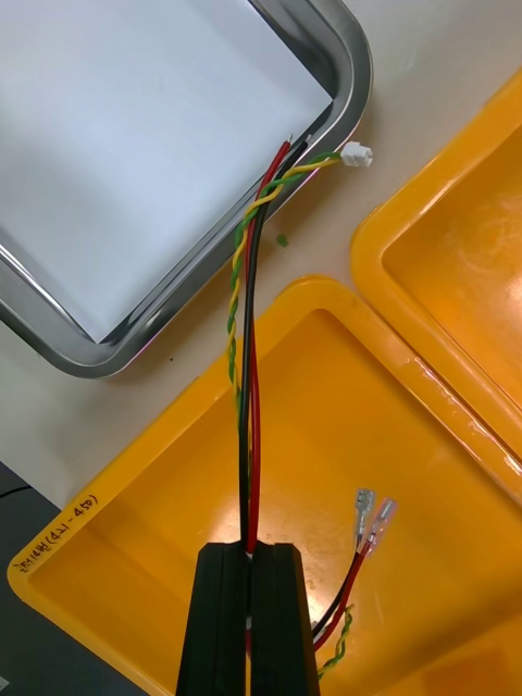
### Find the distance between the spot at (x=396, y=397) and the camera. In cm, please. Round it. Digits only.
29

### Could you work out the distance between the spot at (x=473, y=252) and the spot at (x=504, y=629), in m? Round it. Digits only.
0.30

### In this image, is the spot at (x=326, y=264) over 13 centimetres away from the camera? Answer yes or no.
yes

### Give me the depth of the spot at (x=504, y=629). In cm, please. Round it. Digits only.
34

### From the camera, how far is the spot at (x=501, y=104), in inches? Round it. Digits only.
7

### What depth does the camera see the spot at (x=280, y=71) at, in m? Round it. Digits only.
0.23

